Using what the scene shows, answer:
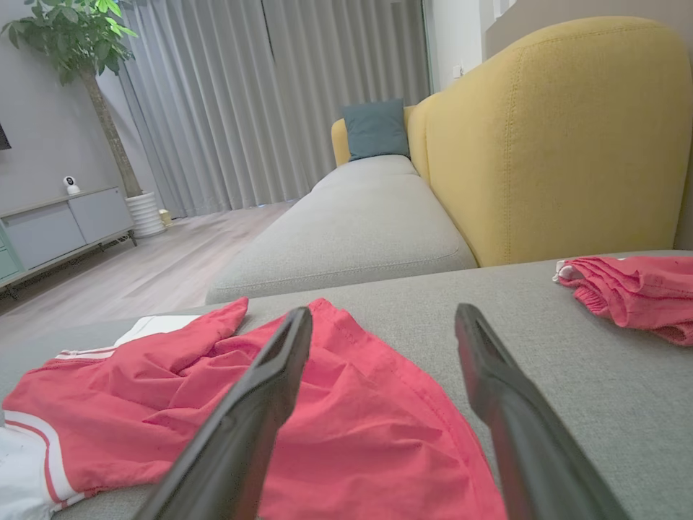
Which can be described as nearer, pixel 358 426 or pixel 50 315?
pixel 358 426

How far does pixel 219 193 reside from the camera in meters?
4.029

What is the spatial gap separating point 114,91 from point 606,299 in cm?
437.5

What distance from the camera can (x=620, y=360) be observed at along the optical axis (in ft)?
0.809

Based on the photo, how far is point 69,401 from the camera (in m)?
0.295

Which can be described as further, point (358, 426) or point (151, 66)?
point (151, 66)

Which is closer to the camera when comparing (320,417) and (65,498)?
(320,417)

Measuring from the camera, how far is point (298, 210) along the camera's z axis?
1.207m

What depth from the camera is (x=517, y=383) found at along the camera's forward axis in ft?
0.247

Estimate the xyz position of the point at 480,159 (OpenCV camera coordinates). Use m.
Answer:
(0.237, -0.177, 0.625)

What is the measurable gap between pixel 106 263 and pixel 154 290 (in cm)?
111.8

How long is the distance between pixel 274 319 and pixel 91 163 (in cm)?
361.6

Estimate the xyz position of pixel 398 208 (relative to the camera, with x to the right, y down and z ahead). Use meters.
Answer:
(0.140, -0.136, 0.950)

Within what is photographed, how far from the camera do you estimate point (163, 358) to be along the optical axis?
0.299 metres

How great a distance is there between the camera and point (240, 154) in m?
3.864

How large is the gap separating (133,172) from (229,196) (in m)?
0.884

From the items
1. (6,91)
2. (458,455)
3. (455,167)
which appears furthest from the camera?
(6,91)

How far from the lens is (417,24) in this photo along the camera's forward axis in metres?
3.310

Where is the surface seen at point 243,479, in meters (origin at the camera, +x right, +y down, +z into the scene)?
(-0.019, 0.040, 0.064)

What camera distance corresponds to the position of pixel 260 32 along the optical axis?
11.398 feet

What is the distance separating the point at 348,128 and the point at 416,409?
2.801m

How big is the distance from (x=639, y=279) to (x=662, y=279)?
14mm

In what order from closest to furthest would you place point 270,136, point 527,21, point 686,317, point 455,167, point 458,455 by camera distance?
point 458,455 < point 686,317 < point 455,167 < point 527,21 < point 270,136
